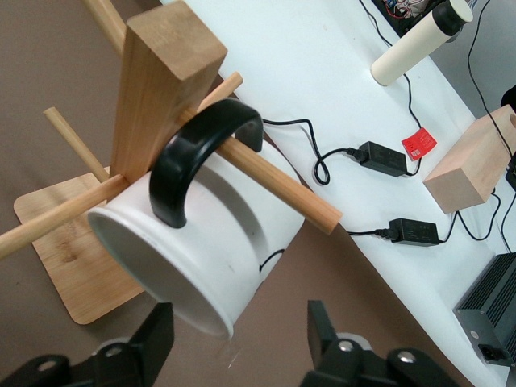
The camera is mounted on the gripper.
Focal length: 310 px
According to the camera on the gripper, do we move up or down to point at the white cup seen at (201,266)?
In the wrist camera frame, the gripper points at the white cup seen at (201,266) by going up.
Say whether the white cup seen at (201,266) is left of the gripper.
yep
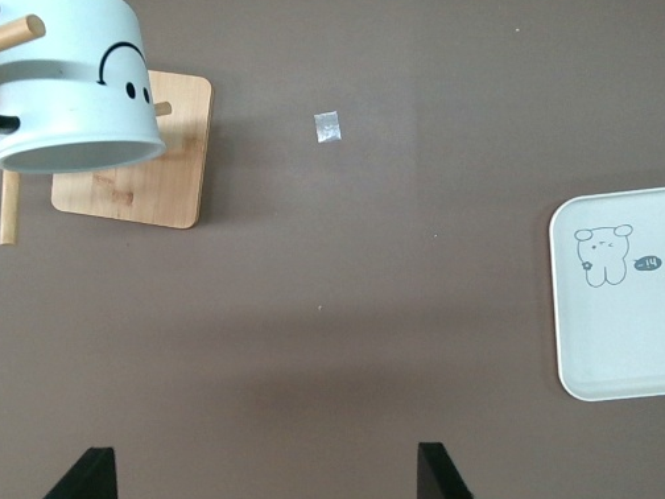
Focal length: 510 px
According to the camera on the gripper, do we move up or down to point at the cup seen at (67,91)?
In the wrist camera frame, the gripper points at the cup seen at (67,91) by going up.
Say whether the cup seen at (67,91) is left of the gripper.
yep
